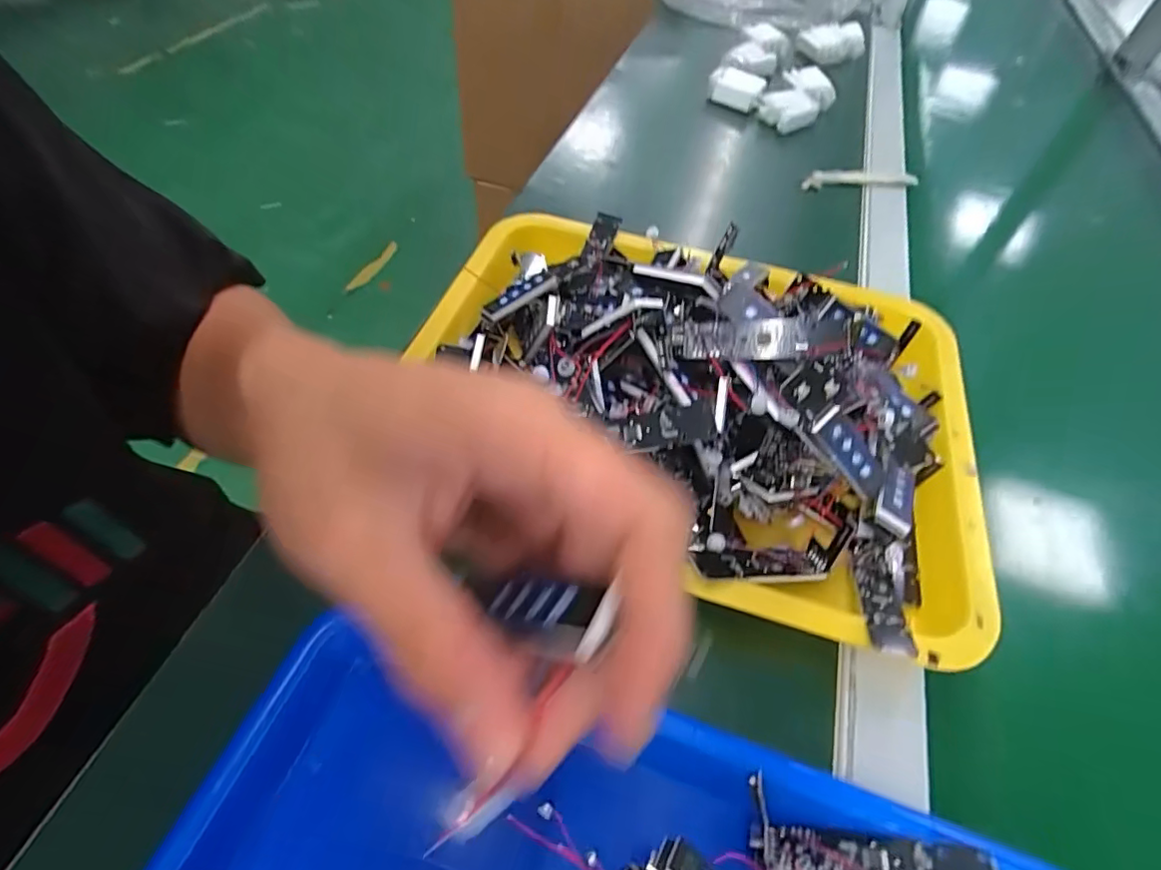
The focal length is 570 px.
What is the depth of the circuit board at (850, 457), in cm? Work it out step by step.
Endpoints: (824, 425), (877, 492)
Actual span ≈ 4.2 cm
Apparent span = √((877 - 824)² + (492 - 425)²) = 85 px
Depth = focal length · actual span / apparent span = 570 · 4.2 / 85 = 28.2 cm
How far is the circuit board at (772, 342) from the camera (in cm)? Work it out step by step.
Endpoints: (671, 345), (851, 334)
Actual span ≈ 8.8 cm
Apparent span = √((851 - 671)² + (345 - 334)²) = 180 px
Depth = focal length · actual span / apparent span = 570 · 8.8 / 180 = 27.9 cm
